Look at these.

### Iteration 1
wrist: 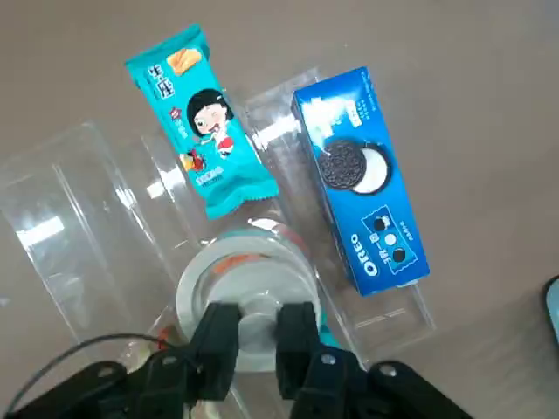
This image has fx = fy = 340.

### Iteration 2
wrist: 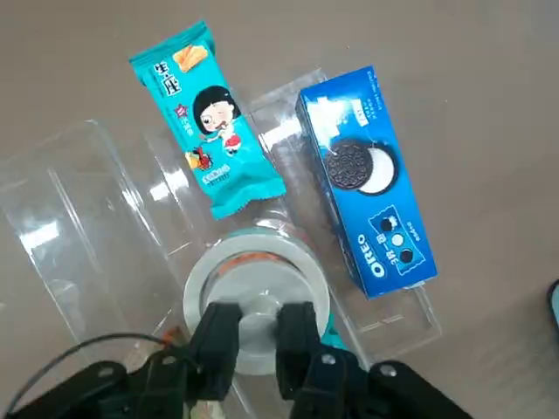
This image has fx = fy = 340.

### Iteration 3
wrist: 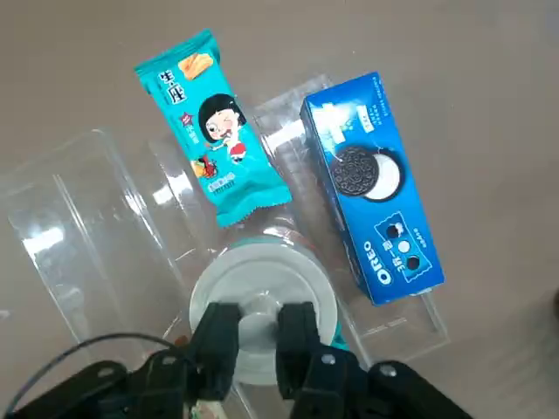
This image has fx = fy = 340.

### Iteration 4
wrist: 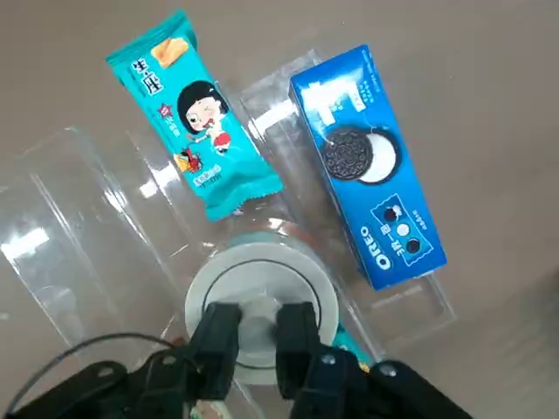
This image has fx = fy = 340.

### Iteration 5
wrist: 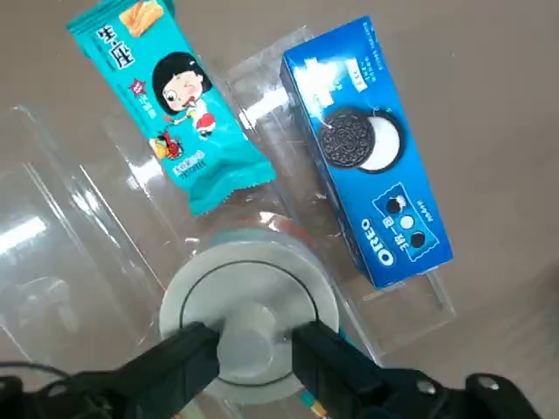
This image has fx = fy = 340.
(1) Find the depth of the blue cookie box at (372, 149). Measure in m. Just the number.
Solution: 0.223
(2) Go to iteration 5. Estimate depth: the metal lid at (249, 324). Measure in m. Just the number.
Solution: 0.136
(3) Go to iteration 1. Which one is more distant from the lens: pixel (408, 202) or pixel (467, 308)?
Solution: pixel (467, 308)
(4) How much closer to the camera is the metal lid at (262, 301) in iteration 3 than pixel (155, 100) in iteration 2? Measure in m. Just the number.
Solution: 0.059
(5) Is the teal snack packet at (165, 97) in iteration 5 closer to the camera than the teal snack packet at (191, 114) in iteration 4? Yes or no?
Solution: yes
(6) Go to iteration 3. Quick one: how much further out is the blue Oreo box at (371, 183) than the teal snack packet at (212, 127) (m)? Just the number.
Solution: 0.045
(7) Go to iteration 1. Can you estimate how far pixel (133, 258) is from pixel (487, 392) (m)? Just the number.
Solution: 0.415
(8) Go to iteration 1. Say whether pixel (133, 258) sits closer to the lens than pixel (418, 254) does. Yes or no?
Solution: no
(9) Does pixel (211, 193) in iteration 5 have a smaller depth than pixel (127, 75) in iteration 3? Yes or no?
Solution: yes
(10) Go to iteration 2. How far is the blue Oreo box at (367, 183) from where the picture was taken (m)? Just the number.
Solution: 0.262
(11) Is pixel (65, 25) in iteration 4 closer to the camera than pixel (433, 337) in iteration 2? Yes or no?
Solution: yes
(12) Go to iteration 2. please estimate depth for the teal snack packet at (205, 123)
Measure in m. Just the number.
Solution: 0.216
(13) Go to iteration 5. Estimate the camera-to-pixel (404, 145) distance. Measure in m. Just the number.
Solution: 0.224
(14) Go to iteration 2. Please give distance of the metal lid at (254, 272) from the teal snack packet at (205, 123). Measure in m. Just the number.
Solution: 0.112
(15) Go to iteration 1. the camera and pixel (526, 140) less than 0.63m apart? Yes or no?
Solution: yes
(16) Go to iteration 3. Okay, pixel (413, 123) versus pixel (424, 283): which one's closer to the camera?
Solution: pixel (424, 283)
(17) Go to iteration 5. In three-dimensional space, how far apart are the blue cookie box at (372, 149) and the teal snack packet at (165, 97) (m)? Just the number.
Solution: 0.131
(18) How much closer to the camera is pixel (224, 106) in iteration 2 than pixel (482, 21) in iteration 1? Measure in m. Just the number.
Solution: 0.120
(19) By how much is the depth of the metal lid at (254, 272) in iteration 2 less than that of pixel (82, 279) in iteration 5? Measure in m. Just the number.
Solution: 0.160
